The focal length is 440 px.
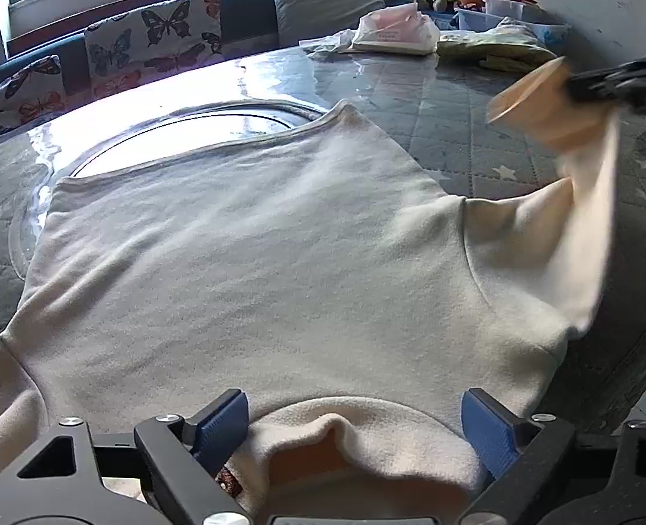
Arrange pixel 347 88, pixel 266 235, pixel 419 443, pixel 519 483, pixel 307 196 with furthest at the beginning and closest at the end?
pixel 347 88 → pixel 307 196 → pixel 266 235 → pixel 419 443 → pixel 519 483

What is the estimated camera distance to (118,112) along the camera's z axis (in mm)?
515

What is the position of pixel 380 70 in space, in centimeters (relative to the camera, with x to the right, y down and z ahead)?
(7.3, -26.2, 55.4)

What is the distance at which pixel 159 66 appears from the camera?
1.64 metres

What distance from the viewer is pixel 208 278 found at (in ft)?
0.76

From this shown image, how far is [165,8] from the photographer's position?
1573 mm

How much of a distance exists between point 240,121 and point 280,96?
0.256 ft

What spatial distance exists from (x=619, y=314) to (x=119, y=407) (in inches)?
9.77

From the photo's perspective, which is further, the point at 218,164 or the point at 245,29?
the point at 245,29

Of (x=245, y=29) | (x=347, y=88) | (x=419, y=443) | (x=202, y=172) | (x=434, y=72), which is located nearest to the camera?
(x=419, y=443)

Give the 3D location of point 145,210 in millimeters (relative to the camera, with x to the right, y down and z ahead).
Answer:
(-131, -39, 305)

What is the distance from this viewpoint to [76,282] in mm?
235

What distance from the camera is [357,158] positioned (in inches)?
12.99

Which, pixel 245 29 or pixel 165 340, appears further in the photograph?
pixel 245 29

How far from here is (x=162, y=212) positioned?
299 mm

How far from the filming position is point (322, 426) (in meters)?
0.14

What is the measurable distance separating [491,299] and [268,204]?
0.16 metres

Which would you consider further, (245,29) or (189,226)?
(245,29)

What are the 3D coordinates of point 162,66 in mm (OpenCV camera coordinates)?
(-688, -829, 1641)

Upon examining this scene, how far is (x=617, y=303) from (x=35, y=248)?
0.37 metres

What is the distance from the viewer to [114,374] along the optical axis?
0.18 meters

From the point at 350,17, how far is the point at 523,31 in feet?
5.08

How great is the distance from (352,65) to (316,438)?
21.83 inches
